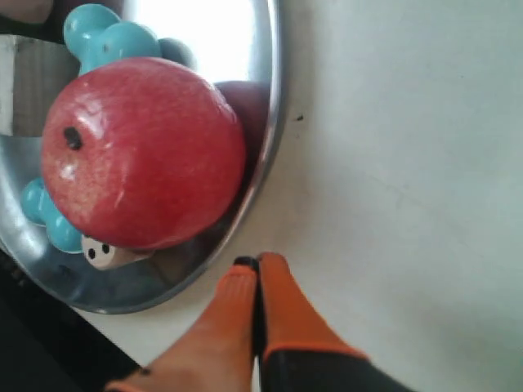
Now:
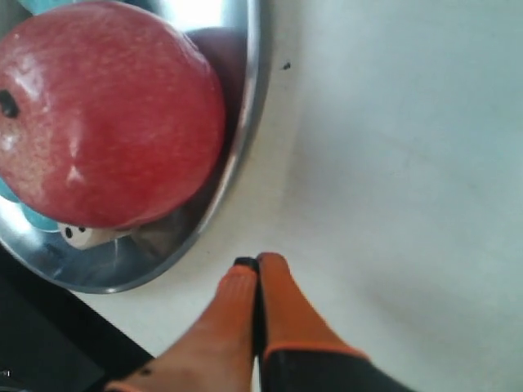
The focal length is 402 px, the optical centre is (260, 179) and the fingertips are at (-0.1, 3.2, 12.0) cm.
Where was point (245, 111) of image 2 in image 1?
[264, 154]
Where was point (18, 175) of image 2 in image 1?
[72, 198]
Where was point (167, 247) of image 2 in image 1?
[180, 272]
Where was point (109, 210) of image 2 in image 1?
[146, 231]
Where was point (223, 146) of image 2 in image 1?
[242, 184]
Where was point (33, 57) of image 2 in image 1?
[101, 102]
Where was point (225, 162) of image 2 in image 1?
[243, 196]
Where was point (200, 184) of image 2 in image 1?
[220, 215]
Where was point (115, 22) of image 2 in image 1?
[167, 78]
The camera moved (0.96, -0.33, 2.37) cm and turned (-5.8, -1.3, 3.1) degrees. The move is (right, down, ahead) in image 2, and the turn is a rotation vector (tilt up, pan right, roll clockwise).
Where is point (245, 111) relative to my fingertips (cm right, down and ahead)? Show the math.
In image 1: (264, 154)
Lens distortion: small
Corrected for the turn = (264, 154) rotated by (5.8, 1.3, -3.1) degrees = (271, 112)
Parallax in x = 271 - 245 = 26 px
Pixels from centre = 271 - 260 = 11 px
Depth = (focal length * move right - pixels from centre * move ahead) / parallax = (402 * 0.96 - 11 * 2.37) / 26 = (385.92 - 26.07) / 26 = 359.85 / 26 = 13.8 cm
Right of the camera = (x - centre x) * depth / focal length = (245 - 260) * 13.8 / 402 = -0.5 cm
Down from the camera = (y - centre y) * depth / focal length = (111 - 179) * 13.8 / 402 = -2.3 cm
From the fingertips = (right, down, depth) - fingertips = (-0.5, -2.3, 13.8) - (-0.1, 3.2, 12.0) = (-0.4, -5.5, 1.8) cm
Between the fingers? no
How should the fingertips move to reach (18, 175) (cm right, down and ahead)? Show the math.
In image 1: (72, 198)
Lens distortion: small
Corrected for the turn = (72, 198) rotated by (5.8, 1.3, -3.1) degrees = (83, 167)
Parallax in x = 83 - 18 = 65 px
Pixels from centre = 83 - 260 = -177 px
Depth = (focal length * move right - pixels from centre * move ahead) / parallax = (402 * 0.96 - (-177) * 2.37) / 65 = (385.92 - (-419.49)) / 65 = 805.41 / 65 = 12.4 cm
Right of the camera = (x - centre x) * depth / focal length = (18 - 260) * 12.4 / 402 = -7.5 cm
Down from the camera = (y - centre y) * depth / focal length = (175 - 179) * 12.4 / 402 = -0.1 cm
From the fingertips = (right, down, depth) - fingertips = (-7.5, -0.1, 12.4) - (-0.1, 3.2, 12.0) = (-7.4, -3.3, 0.4) cm
Between the fingers? no
